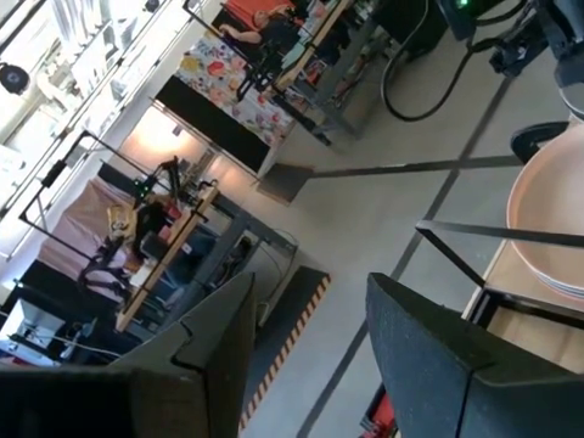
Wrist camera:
The depth of the surface at 62,197 exceeds that of the surface at 376,301 by 3.66m.
The camera's distance to the surface at 94,49 comes out to 4.15m.
Relative to the surface at 79,284, the surface at 119,28 is further back by 1.01m.
Of the surface at 183,101 and the surface at 104,253, the one nearer the lens is the surface at 104,253.
Taking depth into account, the surface at 119,28 and the surface at 376,301 are 5.02m apart.
